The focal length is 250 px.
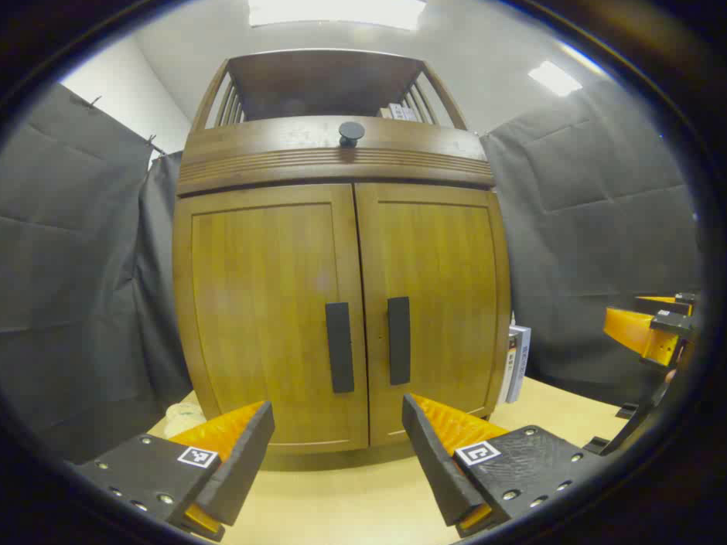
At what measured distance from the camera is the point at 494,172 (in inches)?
41.82

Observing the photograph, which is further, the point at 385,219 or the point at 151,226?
the point at 151,226

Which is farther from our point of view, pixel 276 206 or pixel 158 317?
pixel 158 317

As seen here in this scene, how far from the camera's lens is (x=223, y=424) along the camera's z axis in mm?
93

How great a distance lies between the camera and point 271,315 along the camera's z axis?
278 millimetres

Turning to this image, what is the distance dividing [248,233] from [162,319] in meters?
0.936

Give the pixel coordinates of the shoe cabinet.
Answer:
(341, 301)

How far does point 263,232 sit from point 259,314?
11.4 centimetres

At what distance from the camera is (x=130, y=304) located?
2.329 feet

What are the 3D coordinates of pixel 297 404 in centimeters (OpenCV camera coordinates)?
(-8.3, 20.4, 28.2)

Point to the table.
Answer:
(329, 504)

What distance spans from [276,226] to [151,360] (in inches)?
43.06

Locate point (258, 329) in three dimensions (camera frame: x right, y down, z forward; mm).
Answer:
(-126, 80, 275)

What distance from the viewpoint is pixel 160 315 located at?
31.17 inches

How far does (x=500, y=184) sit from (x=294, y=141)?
1.148 meters

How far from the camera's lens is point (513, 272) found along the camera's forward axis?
98.9 centimetres

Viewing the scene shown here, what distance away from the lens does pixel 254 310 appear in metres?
0.274

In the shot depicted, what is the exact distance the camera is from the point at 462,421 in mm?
99

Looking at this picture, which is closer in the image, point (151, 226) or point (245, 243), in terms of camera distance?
point (245, 243)
